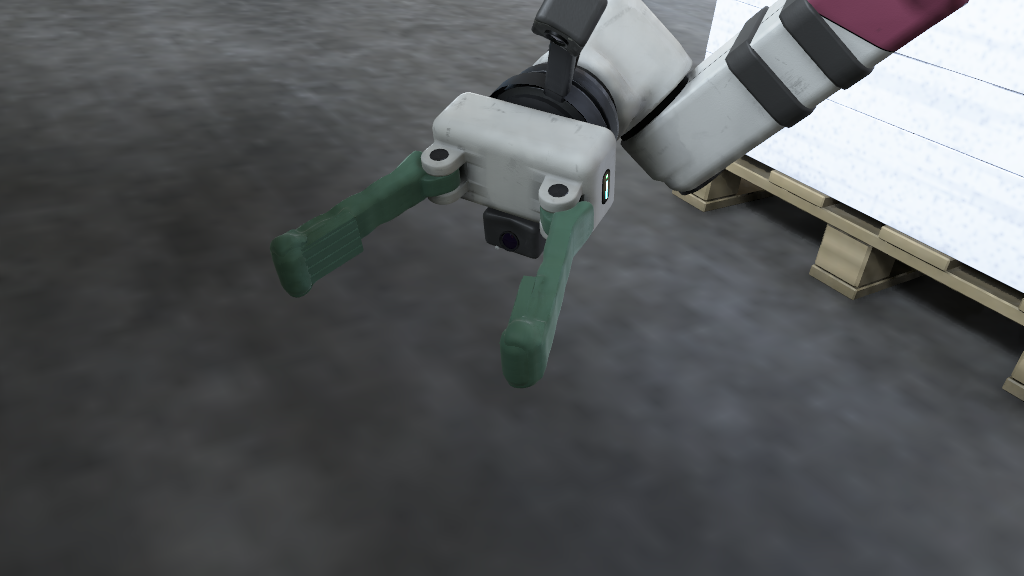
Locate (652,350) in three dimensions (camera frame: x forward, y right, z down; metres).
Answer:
(1.013, 0.172, 0.077)

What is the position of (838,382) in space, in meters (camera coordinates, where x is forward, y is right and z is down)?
(0.993, 0.392, 0.114)

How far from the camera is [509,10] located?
249.2 cm

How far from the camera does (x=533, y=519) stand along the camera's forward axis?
29.87 inches

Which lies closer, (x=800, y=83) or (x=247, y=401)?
(x=800, y=83)

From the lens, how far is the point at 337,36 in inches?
81.38

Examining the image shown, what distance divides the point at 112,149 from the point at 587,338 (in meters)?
0.874

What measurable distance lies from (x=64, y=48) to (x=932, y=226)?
1724mm

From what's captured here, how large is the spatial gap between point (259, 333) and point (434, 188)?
0.629m

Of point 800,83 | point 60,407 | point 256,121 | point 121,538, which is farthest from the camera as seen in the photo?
point 256,121

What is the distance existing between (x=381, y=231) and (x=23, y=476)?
58.4cm

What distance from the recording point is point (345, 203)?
14.91 inches

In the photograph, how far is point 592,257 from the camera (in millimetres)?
1203

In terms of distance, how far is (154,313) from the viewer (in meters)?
0.977

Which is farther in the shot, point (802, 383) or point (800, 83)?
point (802, 383)

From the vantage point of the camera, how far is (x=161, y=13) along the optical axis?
209.0cm

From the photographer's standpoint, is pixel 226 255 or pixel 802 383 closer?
pixel 802 383

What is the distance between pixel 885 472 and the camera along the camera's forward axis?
33.93 inches

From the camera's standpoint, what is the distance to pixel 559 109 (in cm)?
39.4

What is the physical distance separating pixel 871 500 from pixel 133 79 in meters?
1.529

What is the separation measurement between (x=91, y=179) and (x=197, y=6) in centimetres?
110.4

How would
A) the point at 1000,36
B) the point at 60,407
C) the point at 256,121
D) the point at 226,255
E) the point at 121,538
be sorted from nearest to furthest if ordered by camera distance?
the point at 121,538 < the point at 60,407 < the point at 1000,36 < the point at 226,255 < the point at 256,121

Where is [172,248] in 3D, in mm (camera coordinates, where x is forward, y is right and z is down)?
(1109, -456, -53)
